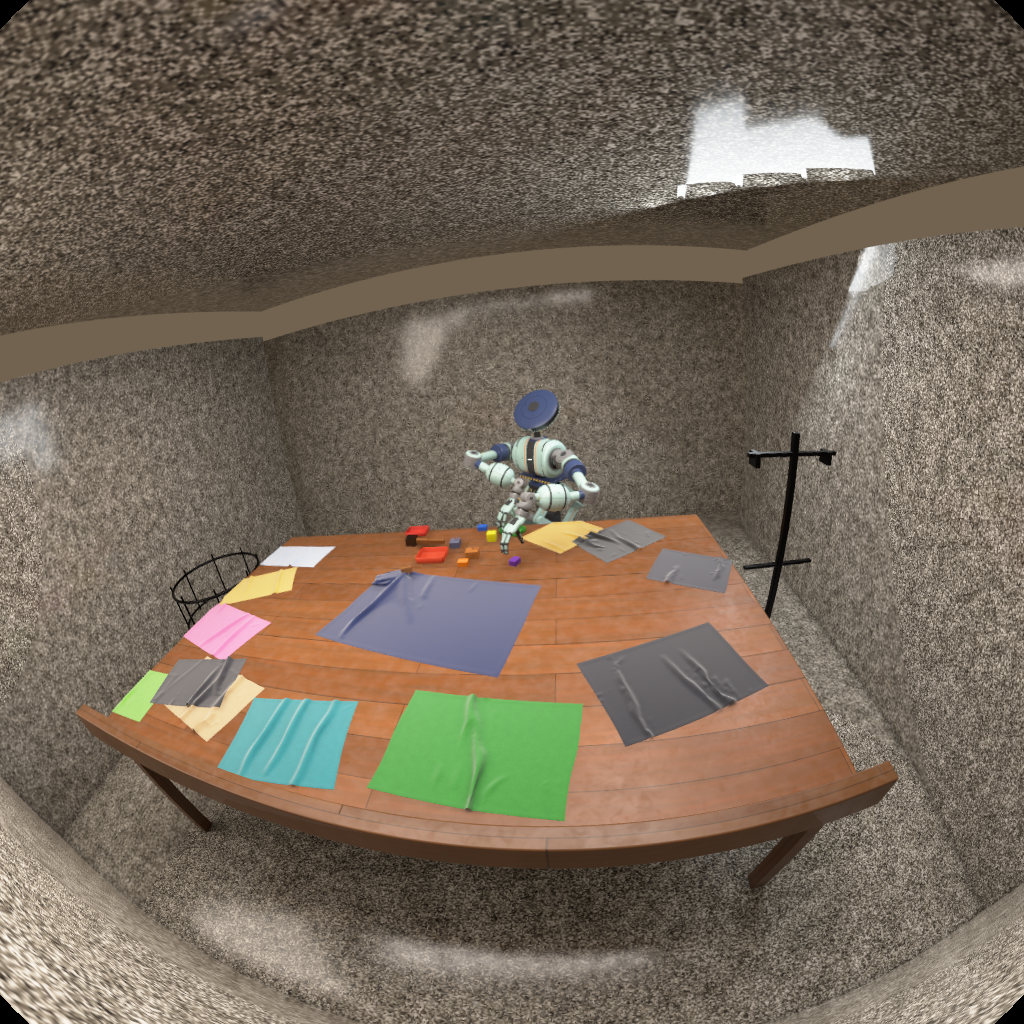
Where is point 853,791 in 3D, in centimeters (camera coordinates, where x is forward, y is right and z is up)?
(54.4, 71.8, -58.7)

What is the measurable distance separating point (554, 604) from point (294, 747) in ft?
3.395

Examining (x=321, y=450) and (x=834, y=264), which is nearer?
(x=834, y=264)

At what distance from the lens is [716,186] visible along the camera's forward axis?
1549mm

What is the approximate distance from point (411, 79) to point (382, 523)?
3930 mm

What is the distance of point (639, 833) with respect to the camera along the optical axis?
24.38 inches

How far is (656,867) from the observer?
1.106 m

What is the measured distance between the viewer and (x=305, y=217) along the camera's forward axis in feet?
5.093

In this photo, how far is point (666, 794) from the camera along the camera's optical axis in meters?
0.778

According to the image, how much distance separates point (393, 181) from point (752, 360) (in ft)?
9.394

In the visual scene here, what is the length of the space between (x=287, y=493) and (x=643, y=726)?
12.494ft

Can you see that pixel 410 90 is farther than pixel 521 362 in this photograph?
No

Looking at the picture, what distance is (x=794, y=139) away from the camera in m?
0.896

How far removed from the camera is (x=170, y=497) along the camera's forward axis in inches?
89.37

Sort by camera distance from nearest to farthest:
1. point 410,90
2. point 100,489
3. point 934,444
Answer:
point 410,90 < point 934,444 < point 100,489

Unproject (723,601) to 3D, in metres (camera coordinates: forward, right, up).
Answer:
(1.426, 0.790, -0.334)

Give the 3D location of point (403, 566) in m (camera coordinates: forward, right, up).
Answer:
(1.972, -0.518, -0.260)

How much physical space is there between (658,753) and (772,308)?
293.4 centimetres

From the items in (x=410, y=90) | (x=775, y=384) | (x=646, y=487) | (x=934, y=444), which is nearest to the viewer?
(x=410, y=90)

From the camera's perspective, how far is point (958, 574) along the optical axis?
3.289 feet

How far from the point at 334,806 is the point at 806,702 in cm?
124.1

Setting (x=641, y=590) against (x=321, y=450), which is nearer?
(x=641, y=590)

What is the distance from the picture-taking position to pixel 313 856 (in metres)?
1.202
